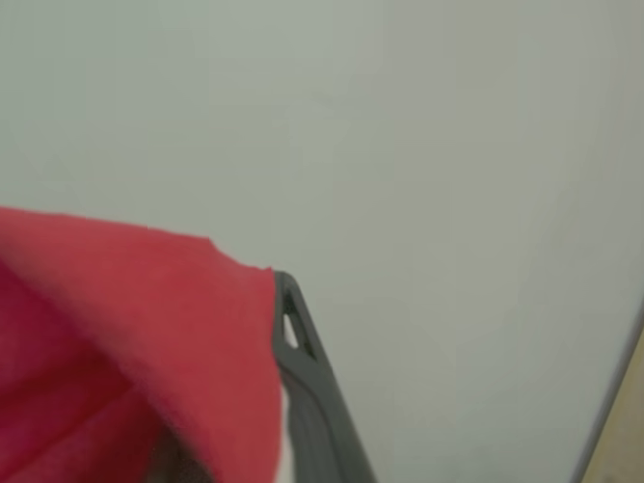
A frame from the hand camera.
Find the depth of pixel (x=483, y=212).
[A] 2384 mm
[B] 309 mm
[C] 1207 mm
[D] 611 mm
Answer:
[D]
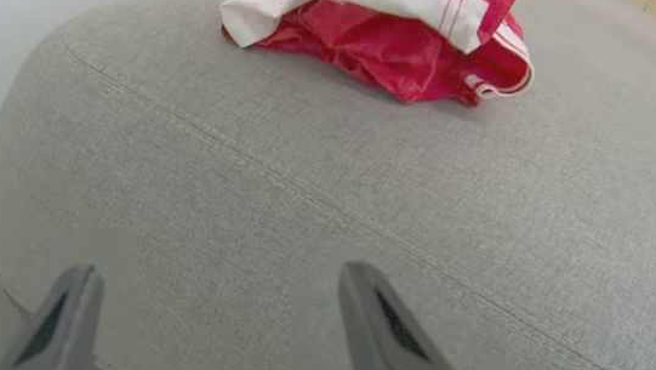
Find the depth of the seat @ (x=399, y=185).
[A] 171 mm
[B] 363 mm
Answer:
[B]
